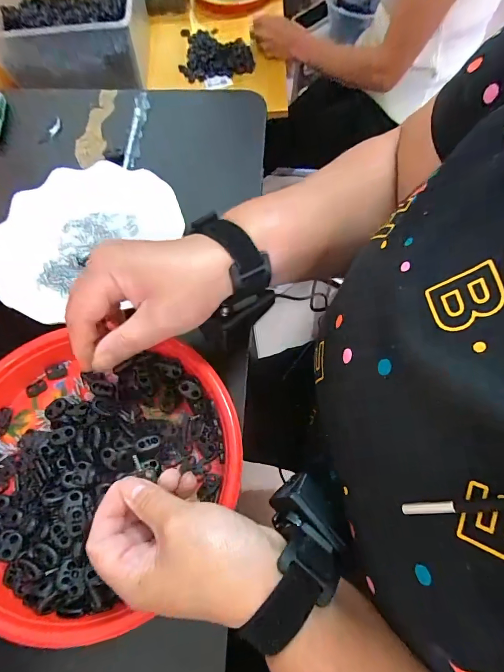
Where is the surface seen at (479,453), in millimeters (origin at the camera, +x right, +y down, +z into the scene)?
(105, 55, 150)

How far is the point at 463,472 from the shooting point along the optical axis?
0.494 feet

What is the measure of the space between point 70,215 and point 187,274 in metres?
0.24

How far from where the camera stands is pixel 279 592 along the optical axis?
0.545ft

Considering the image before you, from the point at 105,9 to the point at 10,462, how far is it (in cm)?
92.1

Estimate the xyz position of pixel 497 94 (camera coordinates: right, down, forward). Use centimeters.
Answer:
(15.0, -14.1, 23.6)

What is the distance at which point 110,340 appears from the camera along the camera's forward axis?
0.25m

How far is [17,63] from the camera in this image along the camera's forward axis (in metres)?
0.80

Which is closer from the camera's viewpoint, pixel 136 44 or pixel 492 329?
pixel 492 329

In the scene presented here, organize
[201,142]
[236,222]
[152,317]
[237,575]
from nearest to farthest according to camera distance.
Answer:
1. [237,575]
2. [152,317]
3. [236,222]
4. [201,142]

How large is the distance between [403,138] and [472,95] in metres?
0.08

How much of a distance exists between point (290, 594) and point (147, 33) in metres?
1.15

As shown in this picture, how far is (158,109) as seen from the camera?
49.8 cm

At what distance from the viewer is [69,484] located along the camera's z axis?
10.78 inches

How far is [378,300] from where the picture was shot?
21.7 cm

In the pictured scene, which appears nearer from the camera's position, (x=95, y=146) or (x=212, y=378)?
(x=212, y=378)

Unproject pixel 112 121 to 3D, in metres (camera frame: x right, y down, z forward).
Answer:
(-0.163, -0.245, 0.493)

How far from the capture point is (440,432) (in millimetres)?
167

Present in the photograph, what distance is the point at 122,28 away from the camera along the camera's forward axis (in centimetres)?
76.9

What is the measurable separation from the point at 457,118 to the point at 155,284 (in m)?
0.23

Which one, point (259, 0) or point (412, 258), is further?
point (259, 0)

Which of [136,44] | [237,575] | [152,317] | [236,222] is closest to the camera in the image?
[237,575]

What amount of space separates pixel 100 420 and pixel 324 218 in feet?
0.82
